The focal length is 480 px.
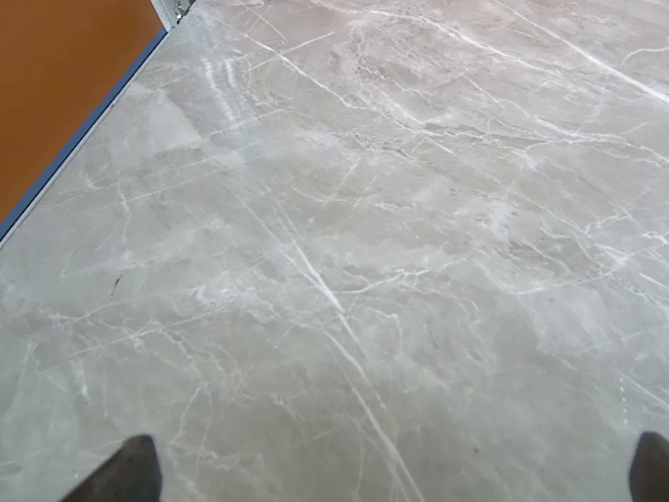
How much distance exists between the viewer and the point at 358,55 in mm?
312

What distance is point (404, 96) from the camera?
10.95 inches

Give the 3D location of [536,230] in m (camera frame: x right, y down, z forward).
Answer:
(0.090, -0.009, 0.205)

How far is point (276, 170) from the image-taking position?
266 mm

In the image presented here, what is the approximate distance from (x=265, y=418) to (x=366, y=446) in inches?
1.55

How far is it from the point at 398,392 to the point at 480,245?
69mm

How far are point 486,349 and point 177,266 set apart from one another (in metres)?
0.146

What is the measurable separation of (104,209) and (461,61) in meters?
0.219

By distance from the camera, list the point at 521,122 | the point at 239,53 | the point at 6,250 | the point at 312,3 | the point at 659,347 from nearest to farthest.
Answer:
the point at 659,347
the point at 521,122
the point at 6,250
the point at 239,53
the point at 312,3

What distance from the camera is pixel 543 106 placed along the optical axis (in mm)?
248

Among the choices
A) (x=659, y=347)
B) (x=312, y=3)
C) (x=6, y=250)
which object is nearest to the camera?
(x=659, y=347)

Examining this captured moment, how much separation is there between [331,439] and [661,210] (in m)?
0.163

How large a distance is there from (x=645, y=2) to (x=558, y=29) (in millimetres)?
64

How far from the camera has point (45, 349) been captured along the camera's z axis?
23.4 cm

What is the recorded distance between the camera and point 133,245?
258 mm

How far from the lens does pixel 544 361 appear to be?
175 millimetres

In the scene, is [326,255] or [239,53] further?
[239,53]

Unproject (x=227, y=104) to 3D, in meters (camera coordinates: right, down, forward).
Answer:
(-0.066, -0.089, 0.311)

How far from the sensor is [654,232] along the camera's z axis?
0.190 m

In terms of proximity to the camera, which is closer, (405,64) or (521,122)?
(521,122)

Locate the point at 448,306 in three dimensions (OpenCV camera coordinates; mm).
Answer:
(47, 20, 196)

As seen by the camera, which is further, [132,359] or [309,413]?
[132,359]

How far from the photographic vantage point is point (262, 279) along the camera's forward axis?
8.92 inches
